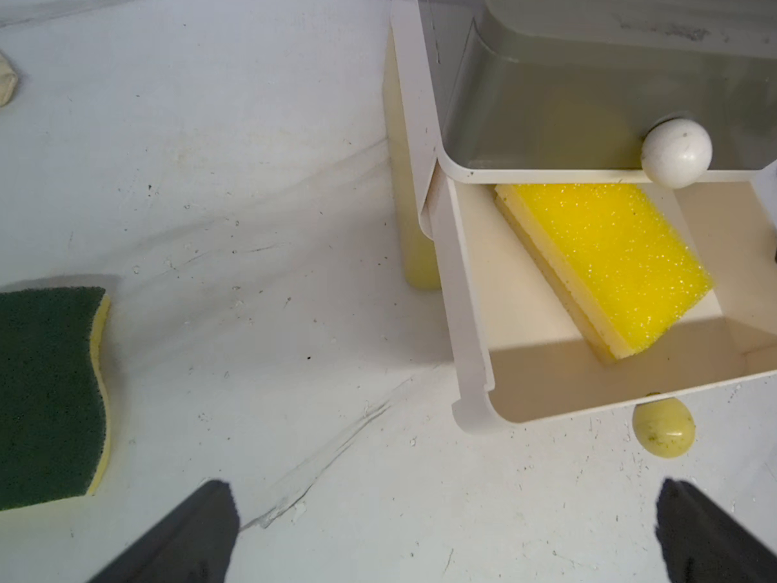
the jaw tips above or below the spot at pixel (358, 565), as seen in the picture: above
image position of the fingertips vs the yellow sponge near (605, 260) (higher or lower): lower
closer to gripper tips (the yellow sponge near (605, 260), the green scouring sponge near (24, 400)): yellow sponge
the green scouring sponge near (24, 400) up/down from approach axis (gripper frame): down 8.1 cm
